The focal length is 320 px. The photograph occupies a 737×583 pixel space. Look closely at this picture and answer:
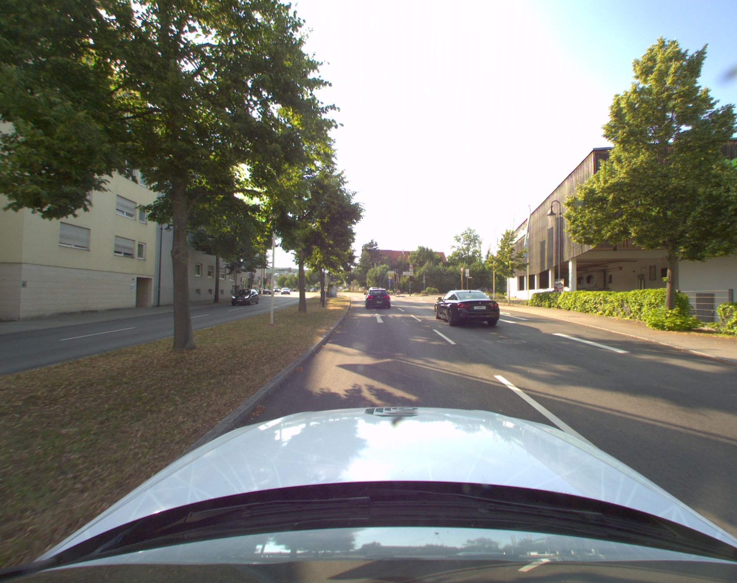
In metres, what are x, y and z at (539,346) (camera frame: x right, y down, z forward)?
(4.36, 1.38, 7.98)

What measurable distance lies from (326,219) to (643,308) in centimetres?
1417

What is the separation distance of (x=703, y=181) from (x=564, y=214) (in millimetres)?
3794

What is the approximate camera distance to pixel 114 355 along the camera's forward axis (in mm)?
7071

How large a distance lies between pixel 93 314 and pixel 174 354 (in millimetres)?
17948

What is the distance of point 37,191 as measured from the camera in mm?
3803

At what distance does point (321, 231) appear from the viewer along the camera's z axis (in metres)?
18.9

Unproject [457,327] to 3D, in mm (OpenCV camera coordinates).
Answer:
(3331, 1302, 11795)

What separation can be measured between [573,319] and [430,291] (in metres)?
46.7

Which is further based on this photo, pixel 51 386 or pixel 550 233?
pixel 550 233

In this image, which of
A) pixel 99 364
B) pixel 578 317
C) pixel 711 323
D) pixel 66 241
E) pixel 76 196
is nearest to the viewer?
pixel 76 196

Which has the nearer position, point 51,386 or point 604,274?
point 51,386

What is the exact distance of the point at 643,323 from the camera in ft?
37.3

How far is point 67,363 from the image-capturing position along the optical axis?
21.0 feet

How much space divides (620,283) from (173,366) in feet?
106

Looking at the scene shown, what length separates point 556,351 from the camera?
724cm

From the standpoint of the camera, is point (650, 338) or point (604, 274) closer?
point (650, 338)

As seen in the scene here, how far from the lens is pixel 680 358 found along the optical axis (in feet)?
20.5

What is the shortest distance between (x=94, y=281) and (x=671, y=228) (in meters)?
27.9

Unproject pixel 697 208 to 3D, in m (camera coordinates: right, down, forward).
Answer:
(8.85, -2.19, 8.09)

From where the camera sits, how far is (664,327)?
9.81 m

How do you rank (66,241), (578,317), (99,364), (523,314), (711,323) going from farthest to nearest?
1. (66,241)
2. (523,314)
3. (578,317)
4. (711,323)
5. (99,364)

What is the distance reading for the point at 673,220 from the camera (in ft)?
32.9
